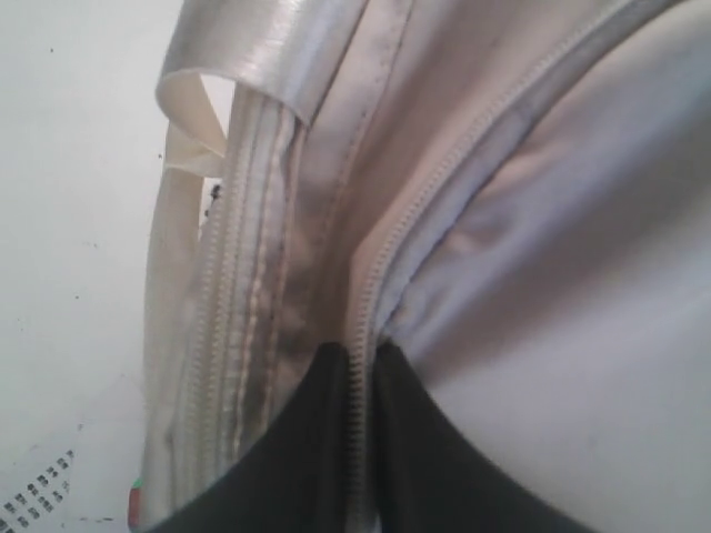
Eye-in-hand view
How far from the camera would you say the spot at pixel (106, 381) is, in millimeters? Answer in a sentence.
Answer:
The spot at pixel (106, 381) appears at a camera distance of 219 millimeters.
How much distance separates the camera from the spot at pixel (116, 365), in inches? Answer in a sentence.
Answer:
The estimated depth of the spot at pixel (116, 365) from the camera is 8.7 inches.
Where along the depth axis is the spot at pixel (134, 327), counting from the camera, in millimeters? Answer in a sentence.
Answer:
The spot at pixel (134, 327) lies at roughly 224 millimeters from the camera.
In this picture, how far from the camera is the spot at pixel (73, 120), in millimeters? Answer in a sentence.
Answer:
In camera coordinates, the spot at pixel (73, 120) has a depth of 229 millimeters.
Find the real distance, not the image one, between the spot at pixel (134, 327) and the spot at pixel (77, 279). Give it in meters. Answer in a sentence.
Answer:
Measured point to point, the spot at pixel (134, 327) and the spot at pixel (77, 279) are 0.030 meters apart.
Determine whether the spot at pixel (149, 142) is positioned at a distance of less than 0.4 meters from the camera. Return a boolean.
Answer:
True
